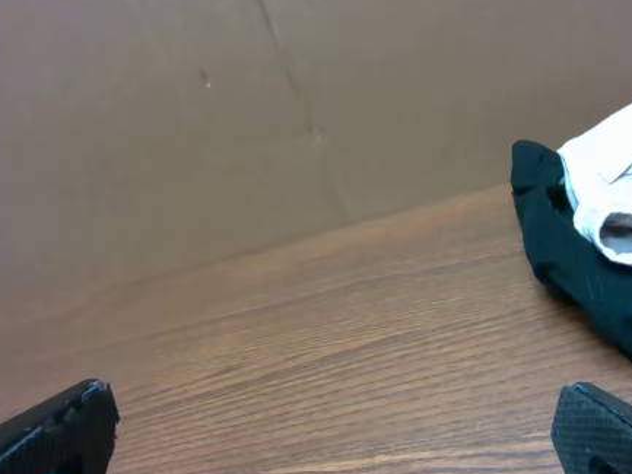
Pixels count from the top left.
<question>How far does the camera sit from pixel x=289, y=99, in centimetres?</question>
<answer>The depth is 57.6 centimetres.</answer>
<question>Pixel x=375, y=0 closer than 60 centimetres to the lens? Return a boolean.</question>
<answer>True</answer>
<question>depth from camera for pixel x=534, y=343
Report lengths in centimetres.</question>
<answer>It's roughly 34.2 centimetres from the lens.</answer>
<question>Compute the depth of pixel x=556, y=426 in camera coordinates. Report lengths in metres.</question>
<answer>I'd estimate 0.094 metres.</answer>
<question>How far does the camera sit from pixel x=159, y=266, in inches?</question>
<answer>It's about 28.6 inches away.</answer>
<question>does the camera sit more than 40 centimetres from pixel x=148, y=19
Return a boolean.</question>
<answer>True</answer>
